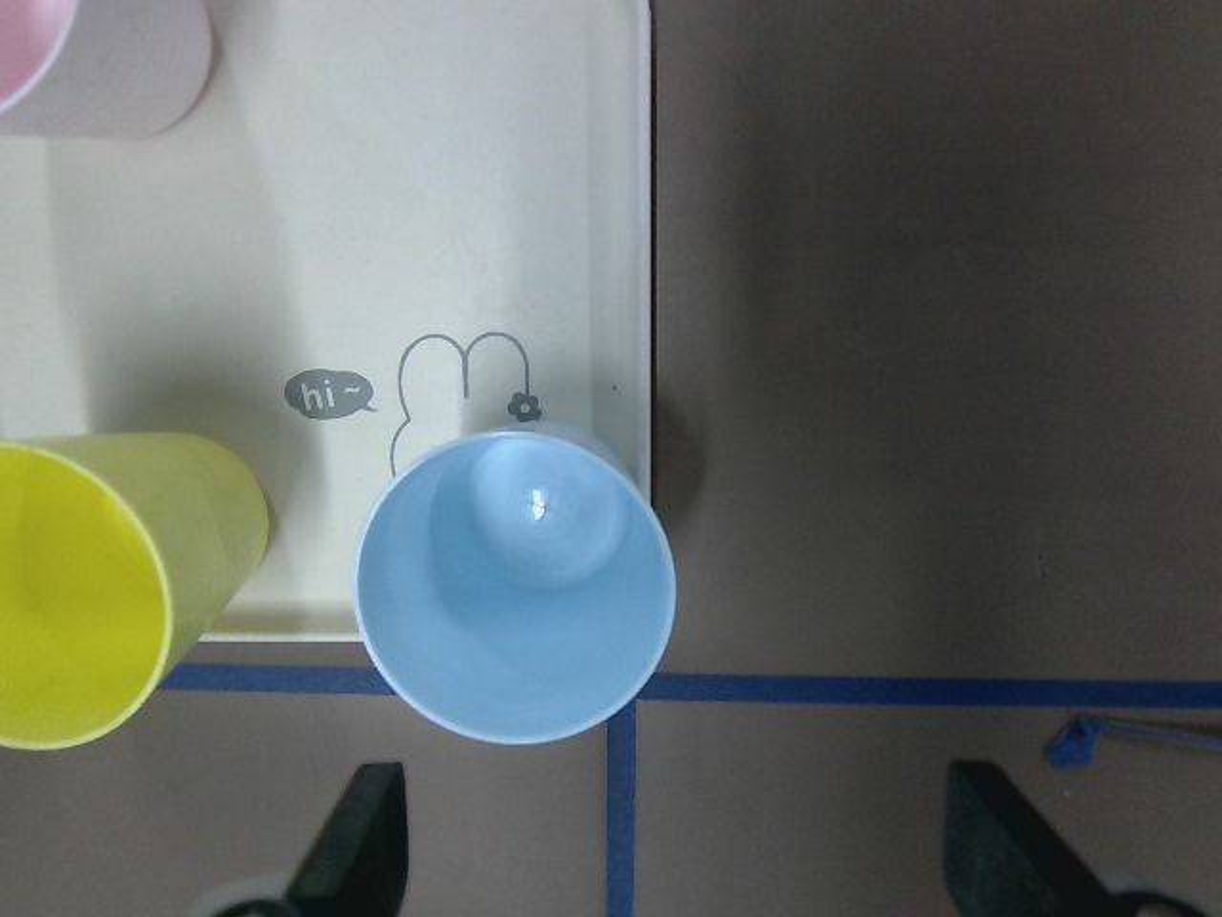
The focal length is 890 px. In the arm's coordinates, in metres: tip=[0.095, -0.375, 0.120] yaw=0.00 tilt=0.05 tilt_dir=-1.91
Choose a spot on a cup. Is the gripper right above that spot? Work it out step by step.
Cup: pixel (83, 616)
Going straight down, the gripper lands at: (673, 669)
Gap right in the picture ≈ -0.171 m
Gap up in the picture ≈ 0.001 m
Picture right, in the arm's axes = (cos(yaw), sin(yaw)) = (cos(0.00), sin(0.00)) = (1.000, 0.000)
Picture up, in the arm's axes = (-sin(yaw), cos(yaw)) = (0.000, 1.000)
Move = gap right * picture right + gap up * picture up = -0.171 * (1.000, 0.000) + 0.001 * (0.000, 1.000) = (-0.171, 0.001) m
Goal = tip + move = (0.095, -0.375) + (-0.171, 0.001) = (-0.076, -0.374) m
Length of the move = sqrt((-0.171)^2 + 0.001^2) = 0.171 m
Lined up (within 0.02 m)? 0.171 >= 0.02, so no
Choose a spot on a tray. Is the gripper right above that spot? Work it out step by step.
Tray: pixel (375, 258)
Going straight down, the gripper lands at: (673, 669)
Gap right in the picture ≈ -0.088 m
Gap up in the picture ≈ 0.103 m
Picture right, in the arm's axes = (cos(yaw), sin(yaw)) = (cos(0.00), sin(0.00)) = (1.000, 0.000)
Picture up, in the arm's axes = (-sin(yaw), cos(yaw)) = (0.000, 1.000)
Move = gap right * picture right + gap up * picture up = -0.088 * (1.000, 0.000) + 0.103 * (0.000, 1.000) = (-0.088, 0.103) m
Goal = tip + move = (0.095, -0.375) + (-0.088, 0.103) = (0.007, -0.272) m
Length of the move = sqrt((-0.088)^2 + 0.103^2) = 0.135 m
Lined up (within 0.02 m)? 0.135 >= 0.02, so no
